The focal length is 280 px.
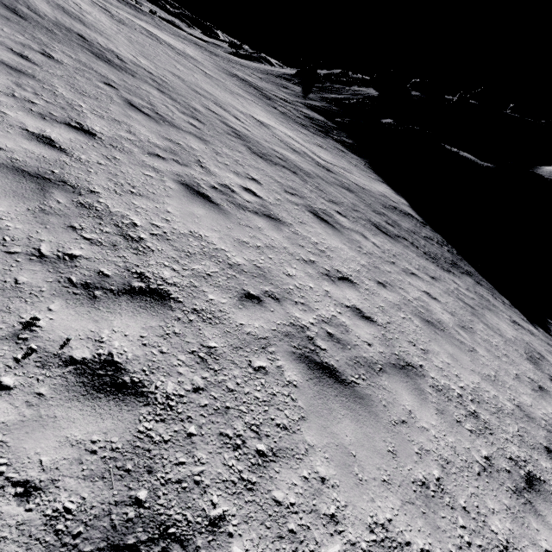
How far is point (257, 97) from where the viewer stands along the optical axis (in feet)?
80.3

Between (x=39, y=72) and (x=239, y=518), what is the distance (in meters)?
8.94

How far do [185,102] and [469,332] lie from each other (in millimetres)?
12914

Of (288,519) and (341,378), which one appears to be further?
(341,378)

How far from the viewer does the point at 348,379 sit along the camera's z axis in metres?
3.64

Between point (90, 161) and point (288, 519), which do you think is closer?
point (288, 519)

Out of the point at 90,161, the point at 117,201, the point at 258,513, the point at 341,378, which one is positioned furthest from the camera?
the point at 90,161

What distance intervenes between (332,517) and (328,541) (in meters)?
0.17

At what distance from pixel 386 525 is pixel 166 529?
1.94 metres

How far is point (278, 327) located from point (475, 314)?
27.4ft

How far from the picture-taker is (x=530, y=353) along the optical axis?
28.6ft

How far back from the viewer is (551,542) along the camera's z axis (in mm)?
3289

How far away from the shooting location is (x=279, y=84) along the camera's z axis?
36.8 m

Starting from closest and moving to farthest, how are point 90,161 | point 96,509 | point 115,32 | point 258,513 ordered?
1. point 96,509
2. point 258,513
3. point 90,161
4. point 115,32

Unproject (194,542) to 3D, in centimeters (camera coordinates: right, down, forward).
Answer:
(-52, 172, 177)

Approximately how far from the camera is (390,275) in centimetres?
766

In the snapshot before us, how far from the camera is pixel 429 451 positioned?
3400 millimetres

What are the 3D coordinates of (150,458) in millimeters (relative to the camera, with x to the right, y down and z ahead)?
(-902, 1312, 1984)

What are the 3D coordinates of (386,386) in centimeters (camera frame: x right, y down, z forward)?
(158, 158, 393)

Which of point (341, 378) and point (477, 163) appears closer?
point (341, 378)

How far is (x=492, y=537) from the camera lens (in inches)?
115

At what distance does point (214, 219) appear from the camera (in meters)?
5.07

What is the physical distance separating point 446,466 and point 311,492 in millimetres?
2087
